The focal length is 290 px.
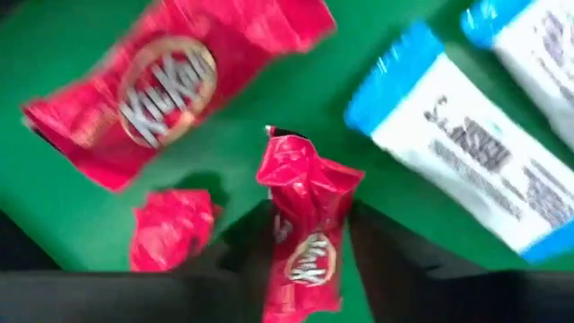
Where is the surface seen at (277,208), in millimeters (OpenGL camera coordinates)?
(-4, -14, -95)

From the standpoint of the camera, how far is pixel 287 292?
0.323ft

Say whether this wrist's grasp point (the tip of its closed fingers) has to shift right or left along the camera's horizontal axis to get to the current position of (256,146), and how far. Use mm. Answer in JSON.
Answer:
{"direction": "left", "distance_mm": 22}

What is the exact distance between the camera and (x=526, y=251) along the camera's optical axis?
0.102 m

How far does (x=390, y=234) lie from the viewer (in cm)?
7.6

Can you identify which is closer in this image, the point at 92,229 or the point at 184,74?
the point at 184,74

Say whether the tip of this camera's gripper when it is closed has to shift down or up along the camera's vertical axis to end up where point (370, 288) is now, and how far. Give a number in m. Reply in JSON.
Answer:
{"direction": "down", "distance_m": 0.018}

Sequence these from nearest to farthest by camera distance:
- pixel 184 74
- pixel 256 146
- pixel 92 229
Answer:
pixel 184 74, pixel 256 146, pixel 92 229

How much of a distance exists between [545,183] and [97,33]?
0.155m

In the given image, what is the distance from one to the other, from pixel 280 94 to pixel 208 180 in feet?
0.147

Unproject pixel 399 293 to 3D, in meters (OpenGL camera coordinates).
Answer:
(0.026, -0.031, -0.068)

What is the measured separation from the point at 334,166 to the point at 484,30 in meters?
0.054

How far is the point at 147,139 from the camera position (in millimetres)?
89

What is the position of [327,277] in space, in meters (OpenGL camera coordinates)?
(0.013, -0.038, -0.098)

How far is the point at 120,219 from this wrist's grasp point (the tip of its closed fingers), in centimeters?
8.5

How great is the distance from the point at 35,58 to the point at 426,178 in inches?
5.55

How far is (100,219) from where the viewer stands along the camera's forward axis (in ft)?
0.417

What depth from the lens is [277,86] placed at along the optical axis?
0.097 meters

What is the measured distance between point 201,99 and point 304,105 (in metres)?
0.033

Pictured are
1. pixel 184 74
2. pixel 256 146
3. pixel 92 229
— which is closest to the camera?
pixel 184 74

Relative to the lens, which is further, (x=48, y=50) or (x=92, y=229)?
(x=92, y=229)

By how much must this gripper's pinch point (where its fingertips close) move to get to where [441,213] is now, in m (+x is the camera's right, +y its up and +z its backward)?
(0.048, 0.000, 0.000)

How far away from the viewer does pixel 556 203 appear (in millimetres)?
95

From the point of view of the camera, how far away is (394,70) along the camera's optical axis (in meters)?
0.083

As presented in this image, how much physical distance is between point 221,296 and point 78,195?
0.360 ft

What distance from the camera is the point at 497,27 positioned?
0.248 ft
